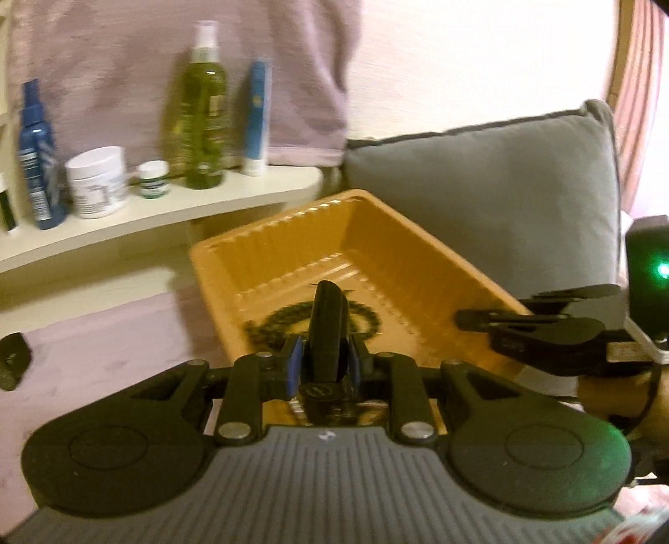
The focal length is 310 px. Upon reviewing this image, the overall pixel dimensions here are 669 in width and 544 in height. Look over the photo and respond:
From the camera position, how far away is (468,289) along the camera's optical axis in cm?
25.3

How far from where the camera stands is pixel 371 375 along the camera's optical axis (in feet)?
0.316

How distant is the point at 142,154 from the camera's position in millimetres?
281

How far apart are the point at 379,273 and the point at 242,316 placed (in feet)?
0.514

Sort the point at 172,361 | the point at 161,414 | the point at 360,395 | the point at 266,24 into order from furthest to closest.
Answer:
the point at 266,24 > the point at 172,361 > the point at 360,395 > the point at 161,414

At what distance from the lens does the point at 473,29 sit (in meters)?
0.440

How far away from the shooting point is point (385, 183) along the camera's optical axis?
0.378 metres

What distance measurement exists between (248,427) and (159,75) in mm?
333

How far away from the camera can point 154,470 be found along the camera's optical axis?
0.042 m

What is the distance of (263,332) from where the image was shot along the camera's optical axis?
0.270m

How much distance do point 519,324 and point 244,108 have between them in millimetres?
342

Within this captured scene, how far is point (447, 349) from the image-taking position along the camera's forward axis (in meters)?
0.272

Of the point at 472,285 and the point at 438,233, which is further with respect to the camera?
the point at 438,233

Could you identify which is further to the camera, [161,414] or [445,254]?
[445,254]

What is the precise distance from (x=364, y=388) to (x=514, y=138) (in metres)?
0.329

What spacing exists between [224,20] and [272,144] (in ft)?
0.558

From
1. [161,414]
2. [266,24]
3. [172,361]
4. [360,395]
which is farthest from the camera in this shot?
[266,24]

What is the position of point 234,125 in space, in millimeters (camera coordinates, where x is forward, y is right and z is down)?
(321, -107, -161)

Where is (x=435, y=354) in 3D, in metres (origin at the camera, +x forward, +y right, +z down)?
(0.268, 0.099, 0.082)

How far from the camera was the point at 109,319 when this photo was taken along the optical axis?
10.37 inches

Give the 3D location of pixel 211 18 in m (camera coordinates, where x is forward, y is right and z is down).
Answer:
(0.232, -0.121, -0.258)

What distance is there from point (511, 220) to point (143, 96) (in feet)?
1.340
